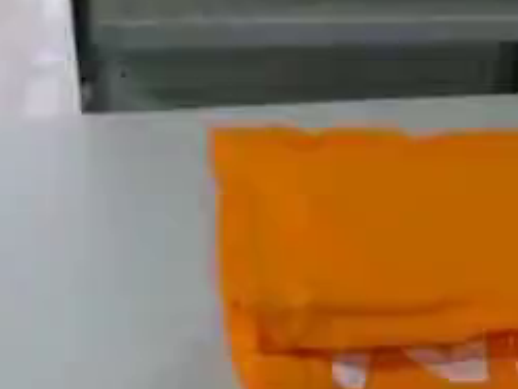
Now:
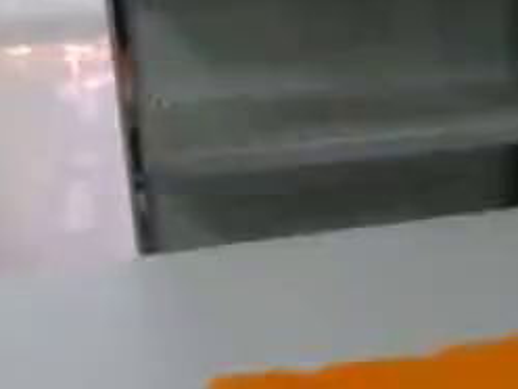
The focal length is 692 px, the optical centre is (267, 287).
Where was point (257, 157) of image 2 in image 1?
[227, 32]
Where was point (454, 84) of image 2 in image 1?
out of view
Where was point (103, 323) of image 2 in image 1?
out of view
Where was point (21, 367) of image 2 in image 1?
out of view
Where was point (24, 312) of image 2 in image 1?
out of view
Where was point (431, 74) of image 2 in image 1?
out of view
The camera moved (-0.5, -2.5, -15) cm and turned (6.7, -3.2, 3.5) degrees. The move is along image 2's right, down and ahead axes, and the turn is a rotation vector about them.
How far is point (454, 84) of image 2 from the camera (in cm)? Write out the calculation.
Same point in image 1: out of view, so can't triangulate
Depth by eye ≈ 160.8 cm
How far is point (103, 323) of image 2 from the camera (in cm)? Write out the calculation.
Same point in image 1: out of view, so can't triangulate
Depth by eye ≈ 54.3 cm
